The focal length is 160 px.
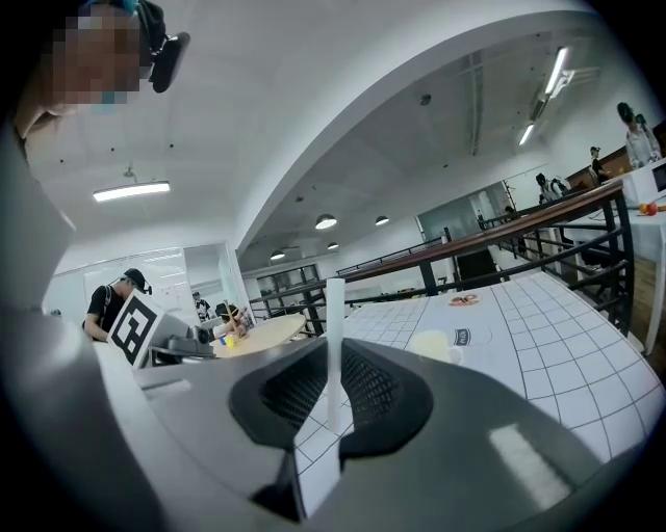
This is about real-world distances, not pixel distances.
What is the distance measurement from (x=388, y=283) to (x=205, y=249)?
19.305 feet

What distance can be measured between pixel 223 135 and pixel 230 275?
2632 millimetres

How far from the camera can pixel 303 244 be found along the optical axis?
5.757 metres

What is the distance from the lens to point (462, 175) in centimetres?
379.9

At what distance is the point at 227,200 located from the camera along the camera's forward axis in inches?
119.32

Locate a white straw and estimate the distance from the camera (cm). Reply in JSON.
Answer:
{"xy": [335, 333], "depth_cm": 10.6}

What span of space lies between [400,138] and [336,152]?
154.7 cm

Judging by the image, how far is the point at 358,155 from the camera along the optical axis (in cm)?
327.4

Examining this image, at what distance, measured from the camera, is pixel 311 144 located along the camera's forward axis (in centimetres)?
115.1

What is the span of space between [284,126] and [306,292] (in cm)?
192.2

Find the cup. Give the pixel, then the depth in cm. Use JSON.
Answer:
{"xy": [433, 346], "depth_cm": 26.7}

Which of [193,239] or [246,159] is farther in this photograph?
[193,239]

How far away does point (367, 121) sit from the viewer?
235.0 cm

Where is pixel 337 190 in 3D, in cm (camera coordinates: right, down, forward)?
(8.2, -223.3, 452.2)

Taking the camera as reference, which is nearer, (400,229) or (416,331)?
(416,331)

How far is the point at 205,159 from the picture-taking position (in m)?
2.019

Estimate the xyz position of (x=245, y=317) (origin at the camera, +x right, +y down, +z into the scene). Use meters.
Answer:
(-0.868, 0.519, 1.355)

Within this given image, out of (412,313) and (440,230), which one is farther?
(440,230)

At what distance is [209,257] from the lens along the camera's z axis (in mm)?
2986
